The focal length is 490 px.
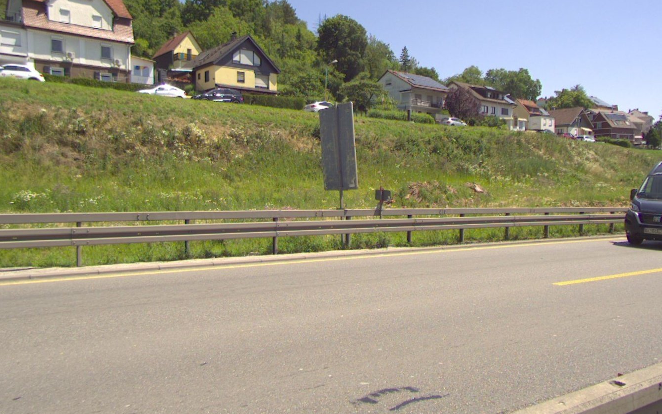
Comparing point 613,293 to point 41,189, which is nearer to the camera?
point 613,293

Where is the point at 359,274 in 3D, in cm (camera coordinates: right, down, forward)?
(46, 110, 839)

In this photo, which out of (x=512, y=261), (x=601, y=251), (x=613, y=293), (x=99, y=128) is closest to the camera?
(x=613, y=293)

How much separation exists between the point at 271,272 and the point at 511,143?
4497cm

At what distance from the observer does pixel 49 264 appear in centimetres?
811

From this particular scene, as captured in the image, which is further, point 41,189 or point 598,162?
point 598,162

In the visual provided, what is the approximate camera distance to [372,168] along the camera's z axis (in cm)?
3406

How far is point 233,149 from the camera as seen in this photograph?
2971 centimetres

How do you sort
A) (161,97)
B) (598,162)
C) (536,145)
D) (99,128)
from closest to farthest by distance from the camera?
(99,128) < (161,97) < (536,145) < (598,162)

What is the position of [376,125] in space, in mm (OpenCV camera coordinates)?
(3981, -6993, 43791)

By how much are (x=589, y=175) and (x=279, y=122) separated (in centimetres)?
3237

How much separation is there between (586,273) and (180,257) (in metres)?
7.32

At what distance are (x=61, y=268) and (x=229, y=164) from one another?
1911 cm

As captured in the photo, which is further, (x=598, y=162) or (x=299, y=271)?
(x=598, y=162)

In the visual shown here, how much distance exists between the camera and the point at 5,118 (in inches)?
843

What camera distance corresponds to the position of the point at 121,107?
2810 cm

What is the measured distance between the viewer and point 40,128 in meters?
22.4

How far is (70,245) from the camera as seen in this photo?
29.3ft

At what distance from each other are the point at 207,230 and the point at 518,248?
7600 millimetres

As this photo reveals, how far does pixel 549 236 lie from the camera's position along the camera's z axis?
15.1 meters

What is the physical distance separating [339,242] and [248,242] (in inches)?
87.2

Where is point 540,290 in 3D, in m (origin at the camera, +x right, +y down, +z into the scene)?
(3.05, 1.17, 7.44)

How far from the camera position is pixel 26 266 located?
7730 millimetres
